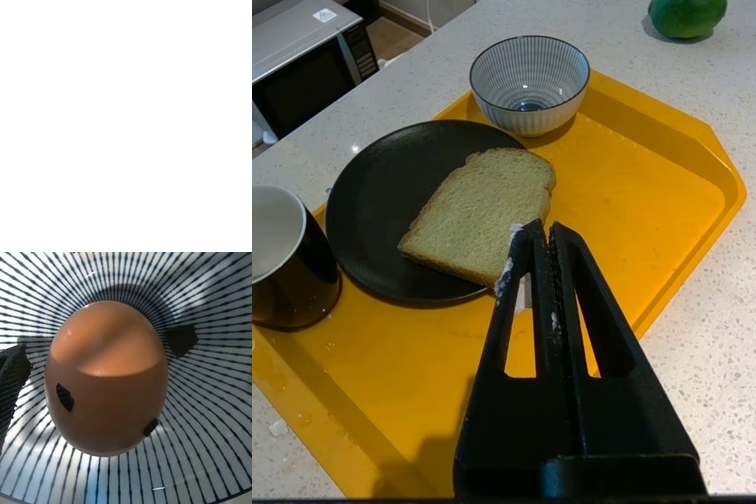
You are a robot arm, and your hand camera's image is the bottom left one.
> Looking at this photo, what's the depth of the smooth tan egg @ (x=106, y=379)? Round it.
Roughly 9 cm
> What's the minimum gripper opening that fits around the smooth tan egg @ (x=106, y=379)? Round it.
Roughly 4 cm
